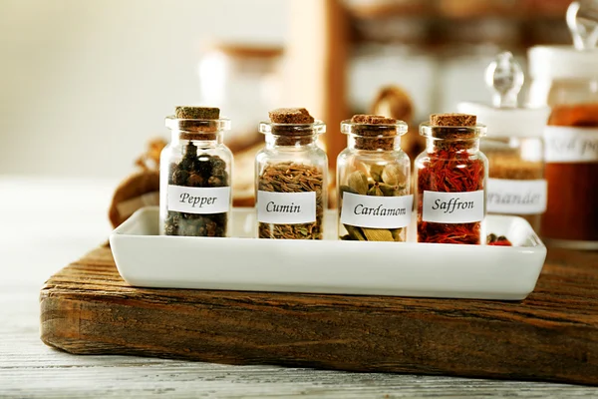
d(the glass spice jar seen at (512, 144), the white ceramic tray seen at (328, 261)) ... 17 cm
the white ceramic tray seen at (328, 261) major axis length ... 19 cm
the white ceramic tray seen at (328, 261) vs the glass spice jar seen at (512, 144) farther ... the glass spice jar
